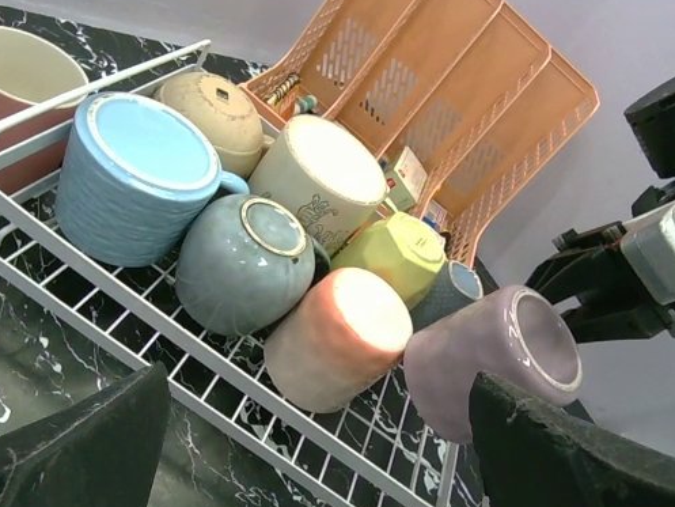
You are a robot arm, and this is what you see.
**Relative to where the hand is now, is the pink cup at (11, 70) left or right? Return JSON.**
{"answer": "left"}

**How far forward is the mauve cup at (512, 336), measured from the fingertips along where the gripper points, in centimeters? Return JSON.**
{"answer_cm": 11.1}

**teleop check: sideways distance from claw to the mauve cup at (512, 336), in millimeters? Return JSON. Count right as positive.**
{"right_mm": 113}

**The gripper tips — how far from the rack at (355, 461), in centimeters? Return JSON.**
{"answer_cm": 20.2}

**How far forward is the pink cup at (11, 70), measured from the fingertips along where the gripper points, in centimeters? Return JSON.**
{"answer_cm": 30.1}

